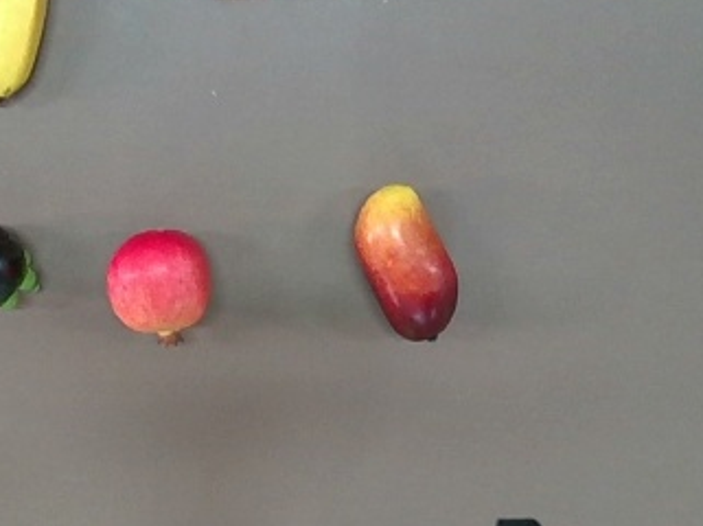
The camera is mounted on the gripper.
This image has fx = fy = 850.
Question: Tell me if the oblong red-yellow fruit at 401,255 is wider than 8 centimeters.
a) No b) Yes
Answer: a

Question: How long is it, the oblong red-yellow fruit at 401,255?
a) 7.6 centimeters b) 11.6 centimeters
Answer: b

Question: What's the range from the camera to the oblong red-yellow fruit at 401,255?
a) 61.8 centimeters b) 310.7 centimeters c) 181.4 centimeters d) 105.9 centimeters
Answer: a

